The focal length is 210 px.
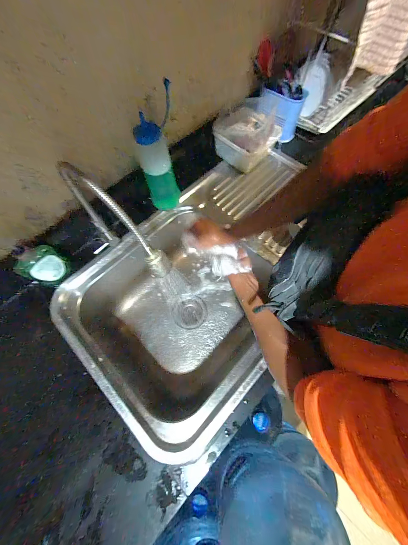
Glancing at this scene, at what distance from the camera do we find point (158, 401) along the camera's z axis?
47.1 centimetres

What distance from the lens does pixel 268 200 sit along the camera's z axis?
0.64 meters

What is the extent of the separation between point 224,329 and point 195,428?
0.980 ft

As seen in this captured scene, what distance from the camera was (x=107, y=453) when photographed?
0.40 m

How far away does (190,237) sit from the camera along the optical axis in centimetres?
50.0

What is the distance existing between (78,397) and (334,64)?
1.13 m

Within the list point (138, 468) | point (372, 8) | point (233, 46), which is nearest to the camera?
point (138, 468)

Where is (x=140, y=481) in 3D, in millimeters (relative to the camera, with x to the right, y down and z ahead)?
(-117, 386, 382)

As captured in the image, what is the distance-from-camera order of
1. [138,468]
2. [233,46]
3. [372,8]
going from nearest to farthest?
[138,468] → [372,8] → [233,46]

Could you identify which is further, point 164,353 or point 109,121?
point 164,353

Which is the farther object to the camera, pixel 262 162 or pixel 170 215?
pixel 262 162

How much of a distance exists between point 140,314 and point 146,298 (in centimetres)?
5.7

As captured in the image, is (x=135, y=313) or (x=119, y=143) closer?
(x=119, y=143)

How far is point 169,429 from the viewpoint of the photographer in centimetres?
42.0

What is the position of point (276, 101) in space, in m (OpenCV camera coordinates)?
(0.226, -0.531, 0.642)

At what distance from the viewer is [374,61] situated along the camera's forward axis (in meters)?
0.58

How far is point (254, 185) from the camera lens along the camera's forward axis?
2.216ft

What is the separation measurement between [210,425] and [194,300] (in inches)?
14.78

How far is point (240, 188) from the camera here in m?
0.67

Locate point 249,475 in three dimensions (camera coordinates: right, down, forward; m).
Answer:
(0.143, 0.638, 0.648)

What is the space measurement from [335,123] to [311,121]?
0.310ft

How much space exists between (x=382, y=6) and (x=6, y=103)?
76.1cm

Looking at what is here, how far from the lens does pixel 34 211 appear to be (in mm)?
438
